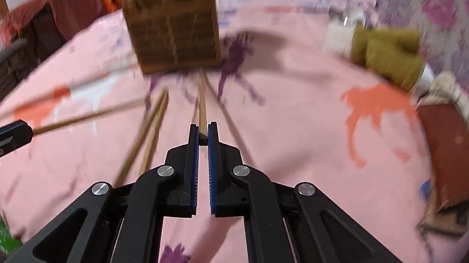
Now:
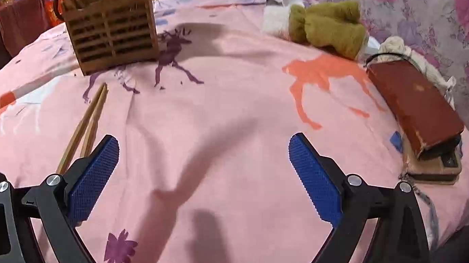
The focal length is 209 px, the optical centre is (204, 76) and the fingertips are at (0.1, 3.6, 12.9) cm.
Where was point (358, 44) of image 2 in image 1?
[414, 79]
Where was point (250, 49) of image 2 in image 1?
[312, 69]
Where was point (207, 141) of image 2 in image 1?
[264, 167]
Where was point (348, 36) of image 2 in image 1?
[406, 68]
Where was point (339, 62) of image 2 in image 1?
[393, 95]
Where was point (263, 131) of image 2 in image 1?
[315, 164]
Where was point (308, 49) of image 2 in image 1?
[366, 75]
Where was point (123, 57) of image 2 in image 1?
[186, 64]
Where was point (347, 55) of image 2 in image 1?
[403, 87]
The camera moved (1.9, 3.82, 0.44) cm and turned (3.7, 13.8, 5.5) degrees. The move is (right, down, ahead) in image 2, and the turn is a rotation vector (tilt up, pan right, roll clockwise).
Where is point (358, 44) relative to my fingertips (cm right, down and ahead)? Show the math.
In image 1: (414, 79)
Lens distortion: significant, but it mostly cancels in the depth
Without the rotation = (414, 79) rotated by (-3.7, -13.8, -5.5) degrees = (331, 76)
Parallax in y = 76 - 44 = 32 px
Pixels from centre = 76 - 76 = 0 px
Depth = (focal length * move down - pixels from centre * move ahead) / parallax = (209 * 3.82 - 0 * 0.44) / 32 = (798.38 - 0) / 32 = 798.38 / 32 = 24.9 cm
Right of the camera ~ 23.2 cm
Down from the camera ~ -4.8 cm
From the fingertips = (right, down, depth) - fingertips = (23.2, -4.8, 24.9) - (0.1, 3.6, 12.9) = (23.1, -8.4, 12.0) cm
Is that point where the fingertips would close? no
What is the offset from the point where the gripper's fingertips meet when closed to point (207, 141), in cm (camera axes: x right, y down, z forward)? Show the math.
In image 1: (264, 167)
Lens distortion: too large to triangulate
Depth ~ 18.1 cm
Right of the camera ~ 0.3 cm
Down from the camera ~ 5.8 cm
From the fingertips = (right, down, depth) - fingertips = (0.3, 5.8, 18.1) - (0.1, 3.6, 12.9) = (0.2, 2.2, 5.2) cm
Is that point where the fingertips would close? no
